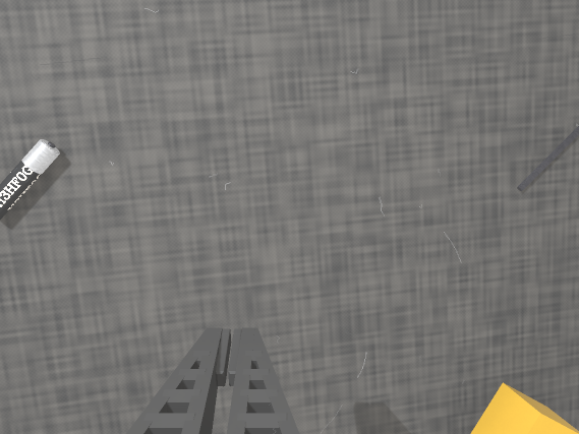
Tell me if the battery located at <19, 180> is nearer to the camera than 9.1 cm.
no
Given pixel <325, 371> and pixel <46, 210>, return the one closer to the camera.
pixel <46, 210>
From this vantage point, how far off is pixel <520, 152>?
26.1 cm
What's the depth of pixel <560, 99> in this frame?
26.0 cm
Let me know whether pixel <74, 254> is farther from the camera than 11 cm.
yes
